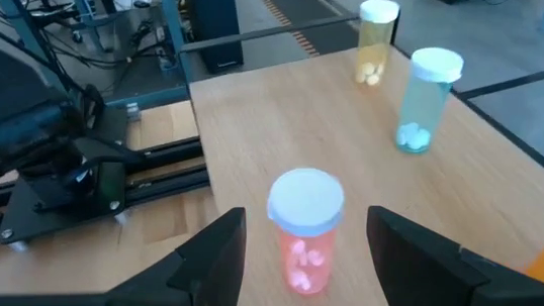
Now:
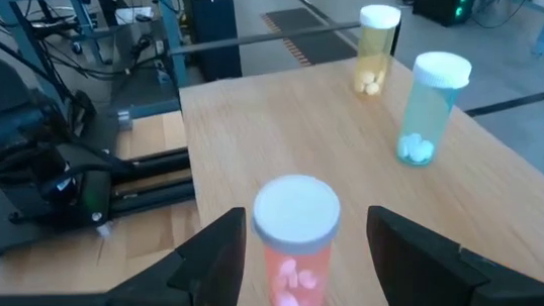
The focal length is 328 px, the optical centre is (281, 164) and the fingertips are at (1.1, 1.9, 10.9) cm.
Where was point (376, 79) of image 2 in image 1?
[376, 70]
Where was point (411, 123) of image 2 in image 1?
[407, 114]
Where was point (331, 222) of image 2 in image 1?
[335, 208]
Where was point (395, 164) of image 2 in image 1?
[394, 151]
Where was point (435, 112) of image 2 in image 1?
[430, 103]
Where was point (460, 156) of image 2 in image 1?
[455, 143]
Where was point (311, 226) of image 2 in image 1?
[318, 212]
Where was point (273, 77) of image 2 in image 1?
[278, 69]
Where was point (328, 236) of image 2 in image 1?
[333, 220]
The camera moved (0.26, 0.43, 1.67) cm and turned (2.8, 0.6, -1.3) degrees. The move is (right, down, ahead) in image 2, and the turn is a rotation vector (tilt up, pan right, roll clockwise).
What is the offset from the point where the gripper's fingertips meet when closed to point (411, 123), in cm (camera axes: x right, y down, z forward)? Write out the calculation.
In image 1: (407, 114)
Lens distortion: small
Without the rotation = (407, 114) rotated by (-2.8, -0.6, 1.3) degrees = (403, 133)
Shift in y = 133 − 123 = 10 px
Pixels from centre = 133 − 164 = -31 px
Depth = (focal length × move down − pixels from centre × move ahead) ÷ shift = (328 × 0.43 − (-31) × 1.67) ÷ 10 = (141.04 − (-51.77)) ÷ 10 = 192.81 ÷ 10 = 19.3 cm
Right of the camera = (x − centre x) × depth ÷ focal length = (411 − 281) × 19.3 ÷ 328 = 7.6 cm
Down from the camera = (y − centre y) × depth ÷ focal length = (123 − 164) × 19.3 ÷ 328 = -2.4 cm
From the fingertips = (right, down, depth) − fingertips = (7.6, -2.4, 19.3) − (1.1, 1.9, 10.9) = (6.5, -4.3, 8.4) cm
Would closing now pinch that exact spot? no
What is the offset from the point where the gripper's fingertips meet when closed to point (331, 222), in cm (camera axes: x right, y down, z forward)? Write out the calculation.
In image 1: (335, 208)
Lens distortion: small
Without the rotation = (335, 208) rotated by (-2.8, -0.6, 1.3) degrees = (331, 226)
Shift in y = 226 − 222 = 4 px, too small to triangulate
Depth by eye ≈ 10.0 cm
Right of the camera = (x − centre x) × depth ÷ focal length = (331 − 281) × 10.0 ÷ 328 = 1.5 cm
Down from the camera = (y − centre y) × depth ÷ focal length = (222 − 164) × 10.0 ÷ 328 = 1.8 cm
From the fingertips = (right, down, depth) − fingertips = (1.5, 1.8, 10.0) − (1.1, 1.9, 10.9) = (0.4, -0.1, -0.9) cm
Would closing now pinch that exact spot? yes
